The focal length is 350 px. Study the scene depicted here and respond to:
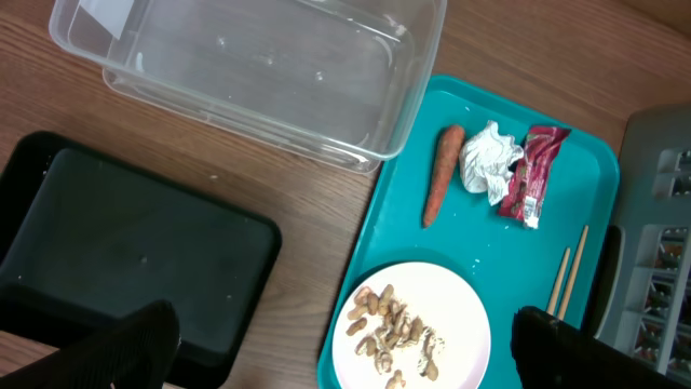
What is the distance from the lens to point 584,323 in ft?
1.450

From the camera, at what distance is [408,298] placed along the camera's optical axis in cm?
41.3

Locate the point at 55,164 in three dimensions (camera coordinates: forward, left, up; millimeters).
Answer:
(367, 308, 33)

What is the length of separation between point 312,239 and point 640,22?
551 millimetres

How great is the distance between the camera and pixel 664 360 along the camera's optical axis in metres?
0.355

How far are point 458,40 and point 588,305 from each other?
0.379 meters

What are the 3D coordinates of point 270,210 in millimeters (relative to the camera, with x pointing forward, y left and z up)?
(402, 87, -17)

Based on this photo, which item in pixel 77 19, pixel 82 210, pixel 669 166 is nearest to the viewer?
pixel 77 19

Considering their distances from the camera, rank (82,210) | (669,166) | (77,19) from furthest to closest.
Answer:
(669,166), (82,210), (77,19)

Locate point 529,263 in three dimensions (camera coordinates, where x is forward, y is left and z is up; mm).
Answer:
(445, -234, -86)

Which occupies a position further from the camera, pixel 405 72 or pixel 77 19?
pixel 405 72

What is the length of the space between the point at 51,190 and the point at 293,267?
0.878 feet

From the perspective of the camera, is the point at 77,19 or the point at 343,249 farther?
the point at 343,249

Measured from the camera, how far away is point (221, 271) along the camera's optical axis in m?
0.389

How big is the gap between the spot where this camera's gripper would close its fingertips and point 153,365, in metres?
0.048

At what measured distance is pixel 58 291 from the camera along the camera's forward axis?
0.364m

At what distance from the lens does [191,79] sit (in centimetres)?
39.3

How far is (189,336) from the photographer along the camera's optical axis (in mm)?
381

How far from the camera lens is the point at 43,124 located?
0.371 m

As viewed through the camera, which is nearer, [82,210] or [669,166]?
[82,210]

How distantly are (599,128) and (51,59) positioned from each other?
675 millimetres

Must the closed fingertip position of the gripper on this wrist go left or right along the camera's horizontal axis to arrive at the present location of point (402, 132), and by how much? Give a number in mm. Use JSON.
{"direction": "right", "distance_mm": 53}

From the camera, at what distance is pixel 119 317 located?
14.62 inches

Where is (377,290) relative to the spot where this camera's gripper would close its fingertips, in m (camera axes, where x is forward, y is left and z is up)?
(0.315, -0.037, -0.077)

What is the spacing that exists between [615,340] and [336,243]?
0.344 metres

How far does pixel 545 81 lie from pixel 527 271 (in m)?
0.253

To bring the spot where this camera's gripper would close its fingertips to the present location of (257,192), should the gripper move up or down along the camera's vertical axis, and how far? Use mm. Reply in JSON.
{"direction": "up", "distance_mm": 37}
